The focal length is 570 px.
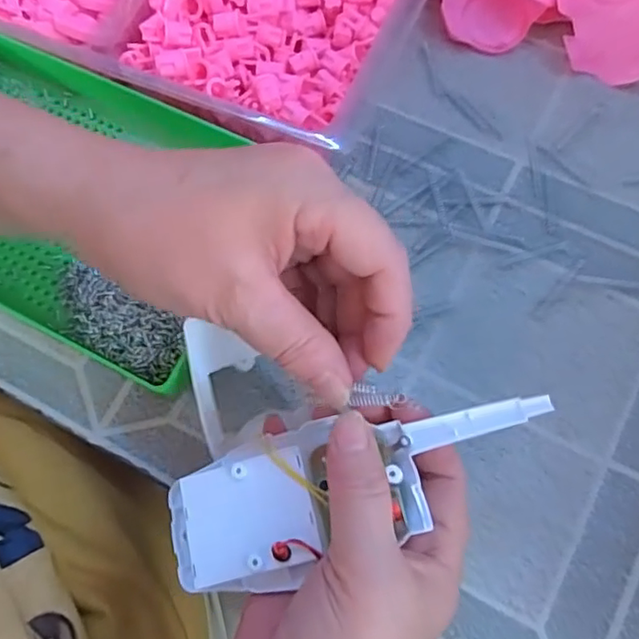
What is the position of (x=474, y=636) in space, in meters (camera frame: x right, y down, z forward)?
(0.075, 0.154, 0.275)

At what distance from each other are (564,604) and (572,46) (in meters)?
0.327

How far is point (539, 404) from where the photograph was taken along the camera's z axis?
229mm

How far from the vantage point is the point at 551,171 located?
1.153 ft

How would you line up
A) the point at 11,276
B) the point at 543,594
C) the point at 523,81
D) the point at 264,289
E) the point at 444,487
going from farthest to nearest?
the point at 523,81 → the point at 11,276 → the point at 543,594 → the point at 444,487 → the point at 264,289

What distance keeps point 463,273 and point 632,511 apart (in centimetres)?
15.0

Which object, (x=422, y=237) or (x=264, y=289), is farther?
(x=422, y=237)

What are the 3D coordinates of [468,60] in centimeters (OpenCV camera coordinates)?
(9.7, -16.9, 37.9)

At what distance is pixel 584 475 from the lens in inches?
11.70

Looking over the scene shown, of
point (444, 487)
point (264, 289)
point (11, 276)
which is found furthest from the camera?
point (11, 276)

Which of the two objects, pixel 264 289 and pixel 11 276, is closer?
pixel 264 289

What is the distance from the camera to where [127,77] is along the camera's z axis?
32.2 cm

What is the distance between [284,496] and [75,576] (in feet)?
0.477

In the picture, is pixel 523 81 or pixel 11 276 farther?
pixel 523 81

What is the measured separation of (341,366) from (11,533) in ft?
0.613

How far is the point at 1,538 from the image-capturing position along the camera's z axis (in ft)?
0.850

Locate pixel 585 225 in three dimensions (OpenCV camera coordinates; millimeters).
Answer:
(156, -55, 340)

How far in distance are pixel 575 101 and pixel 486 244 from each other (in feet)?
0.379

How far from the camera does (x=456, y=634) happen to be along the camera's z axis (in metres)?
0.275

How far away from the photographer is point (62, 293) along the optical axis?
1.055 feet

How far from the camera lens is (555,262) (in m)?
0.333

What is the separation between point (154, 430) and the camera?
0.310m

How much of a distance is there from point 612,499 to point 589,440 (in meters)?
0.030
